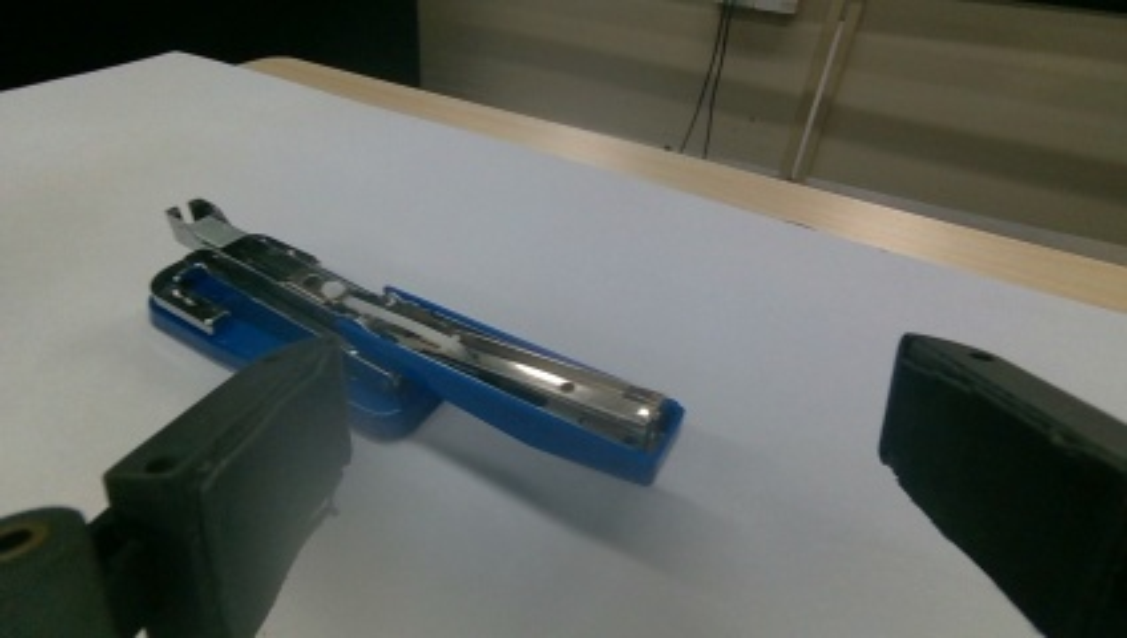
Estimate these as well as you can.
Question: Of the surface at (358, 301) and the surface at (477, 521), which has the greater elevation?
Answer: The surface at (358, 301) is higher.

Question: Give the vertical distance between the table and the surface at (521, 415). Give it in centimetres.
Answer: Its height is 3 centimetres.

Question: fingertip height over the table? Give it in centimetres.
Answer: The tips are 8 centimetres up.

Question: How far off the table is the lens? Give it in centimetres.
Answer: The camera is at 15 centimetres.

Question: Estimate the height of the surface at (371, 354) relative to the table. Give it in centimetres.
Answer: It's 2 centimetres up.

